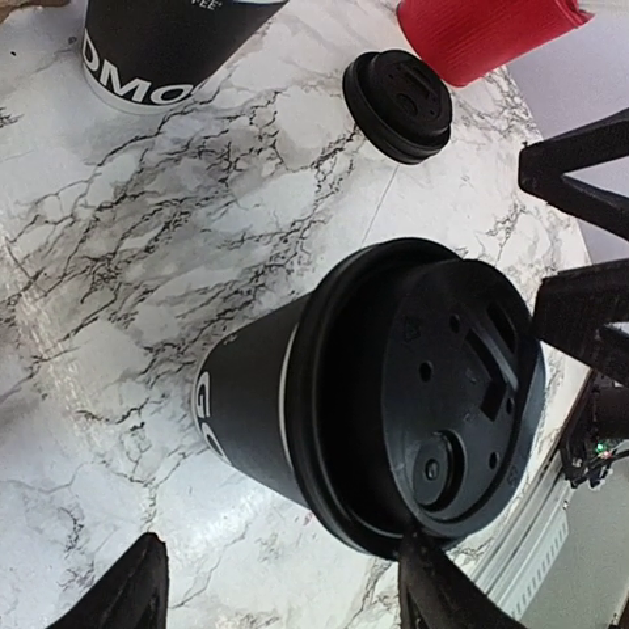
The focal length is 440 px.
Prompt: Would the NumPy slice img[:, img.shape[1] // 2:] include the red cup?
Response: Yes.

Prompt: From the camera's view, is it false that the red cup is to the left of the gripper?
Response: Yes.

